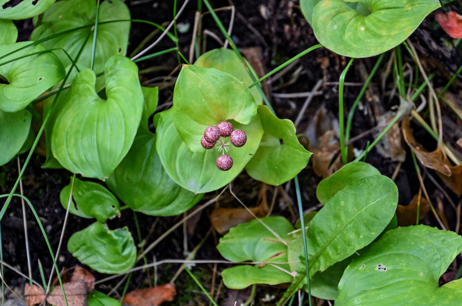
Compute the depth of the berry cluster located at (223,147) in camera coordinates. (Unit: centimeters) It's about 17.5 cm away.
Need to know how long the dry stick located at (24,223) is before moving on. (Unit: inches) I'd put the dry stick located at (24,223) at 2.2 in.
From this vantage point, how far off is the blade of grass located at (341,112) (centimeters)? It's about 18.2 cm away.
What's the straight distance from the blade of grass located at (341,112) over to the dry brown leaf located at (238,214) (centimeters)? Estimated: 6.9 cm.
